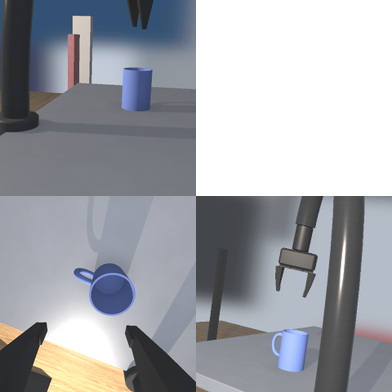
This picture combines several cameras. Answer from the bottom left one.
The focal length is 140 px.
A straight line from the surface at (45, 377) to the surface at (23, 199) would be 201 centimetres long.
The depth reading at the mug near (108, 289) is 30 centimetres.
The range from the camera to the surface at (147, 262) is 29 centimetres.
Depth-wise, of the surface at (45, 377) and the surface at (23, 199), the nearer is the surface at (23, 199).
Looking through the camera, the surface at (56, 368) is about 168 centimetres away.
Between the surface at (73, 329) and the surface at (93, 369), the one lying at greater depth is the surface at (93, 369).
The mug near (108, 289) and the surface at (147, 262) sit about 10 centimetres from each other.
